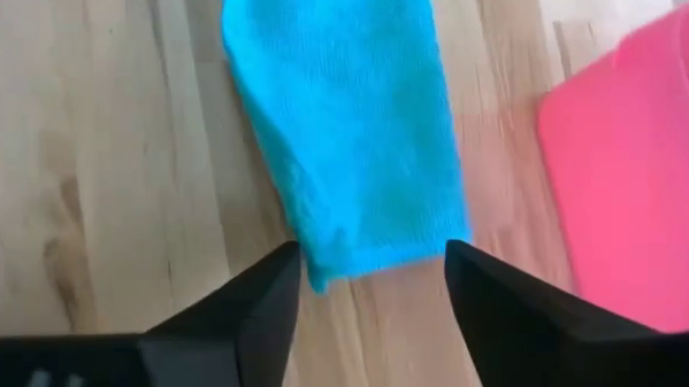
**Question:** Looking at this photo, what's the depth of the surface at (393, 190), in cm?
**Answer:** About 13.9 cm from the camera.

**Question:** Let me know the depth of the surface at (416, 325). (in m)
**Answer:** About 0.153 m from the camera.

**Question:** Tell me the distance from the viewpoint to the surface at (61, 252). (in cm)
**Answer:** I'd estimate 12.1 cm.

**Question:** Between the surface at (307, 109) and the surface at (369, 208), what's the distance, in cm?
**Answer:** approx 4.2 cm

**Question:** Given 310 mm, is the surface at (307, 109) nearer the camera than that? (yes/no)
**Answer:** Yes

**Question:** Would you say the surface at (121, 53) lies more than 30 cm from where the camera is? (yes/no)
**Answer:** No

